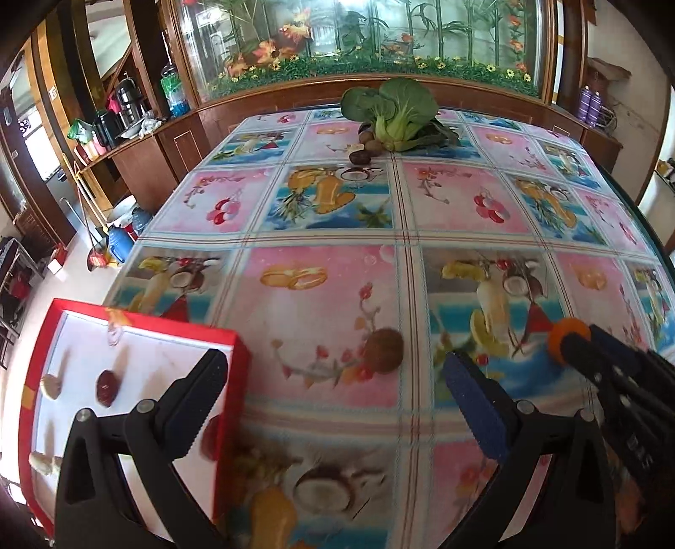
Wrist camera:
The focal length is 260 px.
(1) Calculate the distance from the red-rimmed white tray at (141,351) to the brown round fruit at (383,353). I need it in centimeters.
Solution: 17.9 centimeters.
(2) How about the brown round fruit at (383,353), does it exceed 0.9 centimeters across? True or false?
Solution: True.
